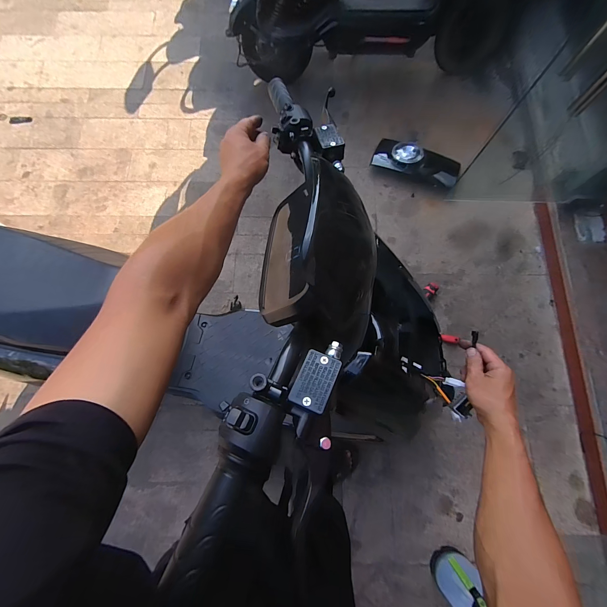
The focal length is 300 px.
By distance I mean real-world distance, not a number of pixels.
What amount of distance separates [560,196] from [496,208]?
0.882ft

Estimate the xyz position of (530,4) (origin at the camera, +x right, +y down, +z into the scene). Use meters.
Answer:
(1.016, -1.334, 1.328)

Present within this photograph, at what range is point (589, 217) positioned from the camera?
121.6 cm

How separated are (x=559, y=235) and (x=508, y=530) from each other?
136.5 centimetres

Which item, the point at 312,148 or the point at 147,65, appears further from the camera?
the point at 147,65

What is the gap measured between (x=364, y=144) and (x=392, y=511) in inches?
63.99

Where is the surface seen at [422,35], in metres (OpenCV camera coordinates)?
(0.567, -1.272, 1.411)

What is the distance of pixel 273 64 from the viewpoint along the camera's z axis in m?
1.473

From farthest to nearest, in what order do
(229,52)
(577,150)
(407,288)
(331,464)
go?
1. (229,52)
2. (577,150)
3. (331,464)
4. (407,288)

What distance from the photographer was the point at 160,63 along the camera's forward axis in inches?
63.74

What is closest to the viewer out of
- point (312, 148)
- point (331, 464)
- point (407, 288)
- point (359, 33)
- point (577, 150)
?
point (312, 148)

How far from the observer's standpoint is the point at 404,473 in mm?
1159

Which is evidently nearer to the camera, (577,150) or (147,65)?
(577,150)

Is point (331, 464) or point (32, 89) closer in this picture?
point (331, 464)

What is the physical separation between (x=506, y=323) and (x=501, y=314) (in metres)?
0.040

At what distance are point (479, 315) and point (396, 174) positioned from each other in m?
0.772

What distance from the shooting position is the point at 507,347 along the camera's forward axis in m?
1.260

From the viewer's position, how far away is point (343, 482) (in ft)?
3.727

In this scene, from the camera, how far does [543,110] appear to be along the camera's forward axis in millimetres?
1292

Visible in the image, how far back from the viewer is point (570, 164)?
4.061ft

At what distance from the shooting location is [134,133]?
154.0 cm

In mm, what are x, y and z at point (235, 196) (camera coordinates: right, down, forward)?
(-88, -139, 387)

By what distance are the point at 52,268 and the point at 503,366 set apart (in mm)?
890
